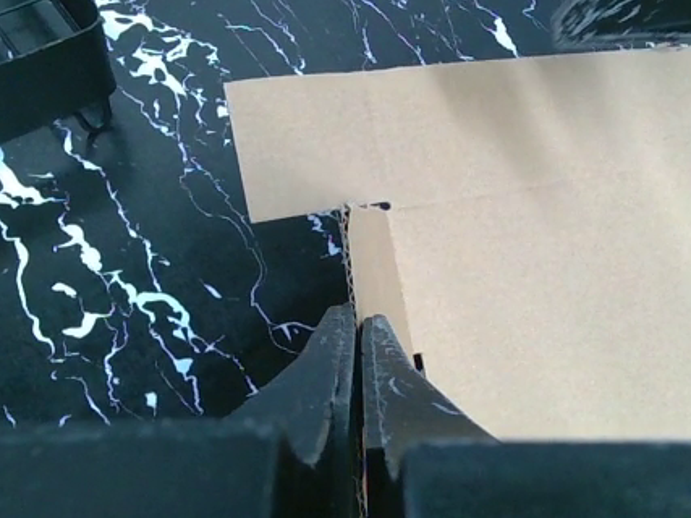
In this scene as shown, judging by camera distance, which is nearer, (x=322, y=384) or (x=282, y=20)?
(x=322, y=384)

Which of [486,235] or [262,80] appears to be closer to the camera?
[262,80]

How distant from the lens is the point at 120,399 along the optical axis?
29.2cm

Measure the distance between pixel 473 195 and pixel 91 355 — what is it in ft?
0.623

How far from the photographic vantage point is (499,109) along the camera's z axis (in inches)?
11.11

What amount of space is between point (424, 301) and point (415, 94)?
0.293ft

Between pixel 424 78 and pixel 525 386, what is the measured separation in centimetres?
15.0

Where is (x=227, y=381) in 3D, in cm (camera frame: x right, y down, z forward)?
(-5.6, 5.8, 30.4)

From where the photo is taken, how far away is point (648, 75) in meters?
0.315

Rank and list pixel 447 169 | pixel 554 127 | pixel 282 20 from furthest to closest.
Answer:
pixel 282 20 → pixel 554 127 → pixel 447 169

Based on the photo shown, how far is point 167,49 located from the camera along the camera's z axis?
1.206 feet

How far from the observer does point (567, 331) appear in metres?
0.305

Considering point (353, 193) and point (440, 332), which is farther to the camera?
point (440, 332)

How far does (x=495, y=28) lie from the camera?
427 millimetres

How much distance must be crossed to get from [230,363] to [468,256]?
0.409 ft

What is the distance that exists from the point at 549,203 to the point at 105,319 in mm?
218

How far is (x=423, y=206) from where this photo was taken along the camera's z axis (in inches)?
10.64

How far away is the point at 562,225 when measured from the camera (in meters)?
0.300

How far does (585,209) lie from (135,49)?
26.3cm

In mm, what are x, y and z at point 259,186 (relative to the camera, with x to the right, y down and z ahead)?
(-32, -27, 242)

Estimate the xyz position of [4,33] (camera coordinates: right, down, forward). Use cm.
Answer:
(-18.7, -12.4, 34.8)

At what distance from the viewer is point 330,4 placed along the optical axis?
406mm

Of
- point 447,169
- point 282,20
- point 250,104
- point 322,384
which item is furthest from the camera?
point 282,20
